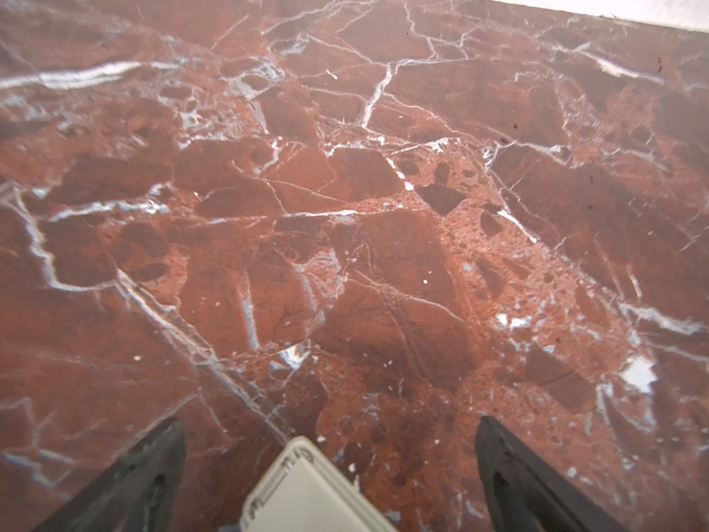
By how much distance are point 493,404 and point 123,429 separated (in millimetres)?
155

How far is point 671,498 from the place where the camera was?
139mm

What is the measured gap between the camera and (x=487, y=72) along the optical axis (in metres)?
0.271

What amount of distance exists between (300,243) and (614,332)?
0.174 m

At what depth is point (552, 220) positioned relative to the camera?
20.3cm

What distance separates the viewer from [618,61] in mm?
322

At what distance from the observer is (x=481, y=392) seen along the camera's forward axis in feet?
0.468

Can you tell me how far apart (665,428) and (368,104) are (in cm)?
23.7

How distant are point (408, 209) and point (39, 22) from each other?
0.299m

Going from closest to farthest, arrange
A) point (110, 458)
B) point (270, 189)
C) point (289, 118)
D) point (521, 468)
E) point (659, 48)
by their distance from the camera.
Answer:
point (521, 468)
point (110, 458)
point (270, 189)
point (289, 118)
point (659, 48)

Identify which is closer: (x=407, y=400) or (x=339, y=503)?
(x=339, y=503)

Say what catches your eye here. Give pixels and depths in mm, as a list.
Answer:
- white block (309, 488): 86 mm

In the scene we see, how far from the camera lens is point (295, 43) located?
0.794ft

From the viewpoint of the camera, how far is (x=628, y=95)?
0.294m

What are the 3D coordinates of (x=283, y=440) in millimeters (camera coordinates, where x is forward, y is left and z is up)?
(118, 29, -65)

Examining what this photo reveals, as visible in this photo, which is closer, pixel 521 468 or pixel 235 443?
pixel 521 468

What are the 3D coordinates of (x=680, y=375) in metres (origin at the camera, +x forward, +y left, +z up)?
(0.168, -0.165, -0.052)

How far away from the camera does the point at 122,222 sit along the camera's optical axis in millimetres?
144
